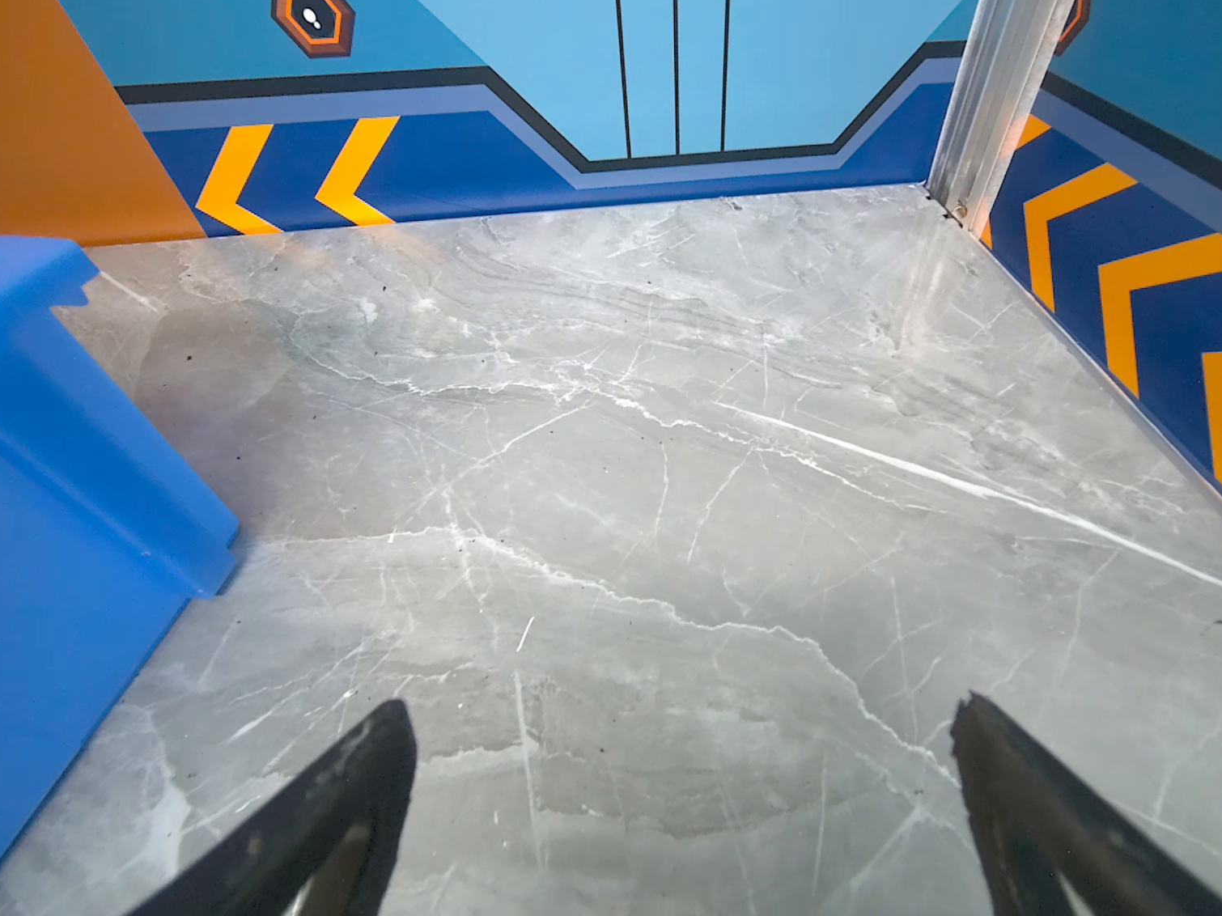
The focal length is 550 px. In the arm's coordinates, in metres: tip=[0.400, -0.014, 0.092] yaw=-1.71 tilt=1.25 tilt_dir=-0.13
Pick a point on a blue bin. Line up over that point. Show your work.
Blue bin: at (78, 533)
Going straight down, the gripper lands at: (682, 829)
Error right in the picture ≈ -0.178 m
Error up in the picture ≈ 0.059 m
Picture right, in the arm's axes = (cos(yaw), sin(yaw)) = (cos(-1.71), sin(-1.71)) = (-0.139, -0.990)
Picture up, in the arm's axes = (-sin(yaw), cos(yaw)) = (0.990, -0.139)
Move = error right · picture right + error up · picture up = -0.178 · (-0.139, -0.990) + 0.059 · (0.990, -0.139) = (0.083, 0.168) m
Goal = tip + move = (0.400, -0.014) + (0.083, 0.168) = (0.483, 0.154) m
Distance to move = √(0.083² + 0.168²) = 0.187 m
Already lined up (within 0.02 m)? 0.187 ≥ 0.02, so no
